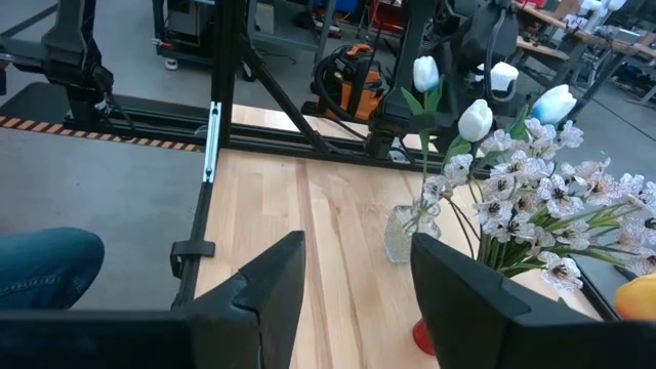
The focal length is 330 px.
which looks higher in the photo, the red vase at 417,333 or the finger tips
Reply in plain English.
The finger tips are higher in the photo.
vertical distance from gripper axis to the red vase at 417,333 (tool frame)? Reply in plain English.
0.314m down in the wrist view.
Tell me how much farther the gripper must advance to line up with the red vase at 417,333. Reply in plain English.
0.279m in the pointing direction.
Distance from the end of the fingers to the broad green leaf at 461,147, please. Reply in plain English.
About 0.337m from the broad green leaf at 461,147.
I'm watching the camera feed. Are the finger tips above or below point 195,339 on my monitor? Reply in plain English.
In the photo, the finger tips are above point 195,339.
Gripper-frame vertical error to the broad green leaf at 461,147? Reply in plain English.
Move the gripper 0.041m down.
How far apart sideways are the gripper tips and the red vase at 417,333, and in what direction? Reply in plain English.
From here, 0.116m right.
